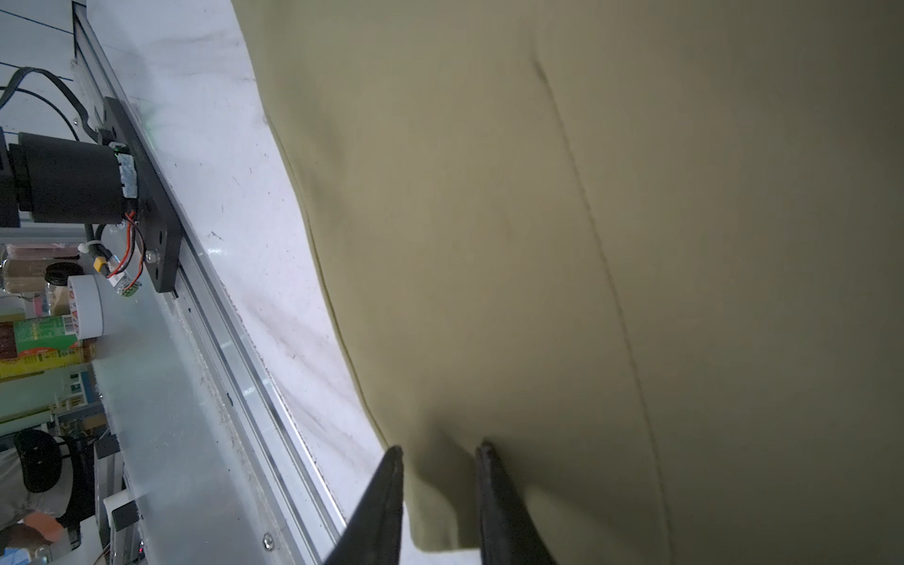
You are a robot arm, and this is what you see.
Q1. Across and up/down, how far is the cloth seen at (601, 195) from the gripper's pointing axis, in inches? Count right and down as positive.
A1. +1.4, -2.9

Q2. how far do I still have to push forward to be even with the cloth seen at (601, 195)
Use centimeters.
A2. 0.8

